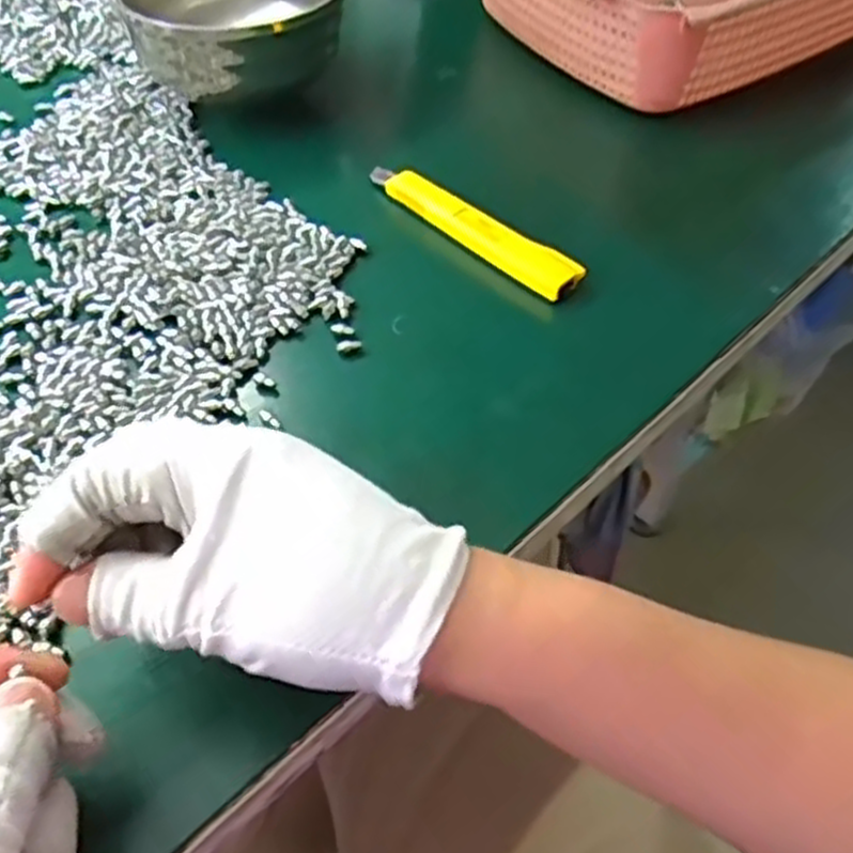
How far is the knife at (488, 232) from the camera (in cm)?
40.7
